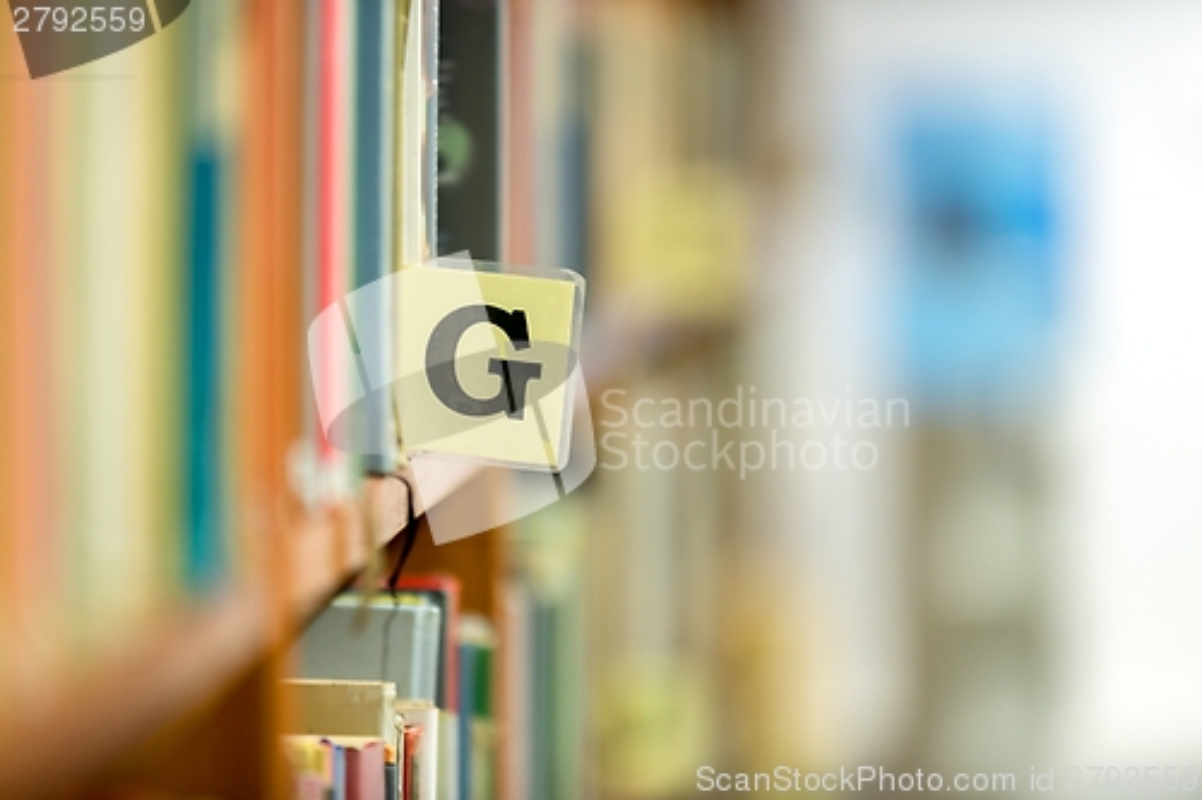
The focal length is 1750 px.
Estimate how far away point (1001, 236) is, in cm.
77.3
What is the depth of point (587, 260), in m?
0.743
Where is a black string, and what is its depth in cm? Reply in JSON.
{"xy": [400, 568], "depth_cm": 68.3}
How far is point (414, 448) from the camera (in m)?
0.660
